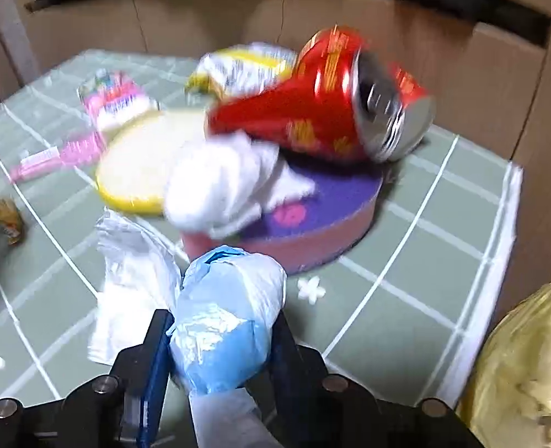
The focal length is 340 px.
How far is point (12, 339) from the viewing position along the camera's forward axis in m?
0.139

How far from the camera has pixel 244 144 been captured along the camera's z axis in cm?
14.9

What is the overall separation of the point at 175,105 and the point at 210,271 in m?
0.230

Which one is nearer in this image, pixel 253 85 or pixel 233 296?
pixel 233 296

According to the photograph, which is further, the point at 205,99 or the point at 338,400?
the point at 205,99

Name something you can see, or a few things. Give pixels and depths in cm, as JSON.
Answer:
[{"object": "white tissue ball", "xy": [225, 184], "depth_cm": 13.1}, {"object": "purple sponge", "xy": [330, 211], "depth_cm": 15.4}, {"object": "crushed red can", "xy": [324, 112], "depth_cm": 13.7}]

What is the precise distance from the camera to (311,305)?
157 millimetres

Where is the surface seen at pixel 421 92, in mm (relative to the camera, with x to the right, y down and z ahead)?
(93, -79, 185)

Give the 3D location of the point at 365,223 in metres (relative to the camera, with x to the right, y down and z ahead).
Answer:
(0.046, -0.001, 0.170)

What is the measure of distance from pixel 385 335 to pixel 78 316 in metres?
0.154

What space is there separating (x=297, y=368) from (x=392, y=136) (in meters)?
0.124

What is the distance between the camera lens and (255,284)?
0.101 meters

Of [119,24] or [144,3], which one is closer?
[144,3]

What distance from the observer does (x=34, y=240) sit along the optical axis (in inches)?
7.35

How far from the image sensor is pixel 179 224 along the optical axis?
130mm

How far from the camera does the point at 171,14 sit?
329 mm

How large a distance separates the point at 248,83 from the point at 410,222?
170 millimetres

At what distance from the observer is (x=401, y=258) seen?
172mm
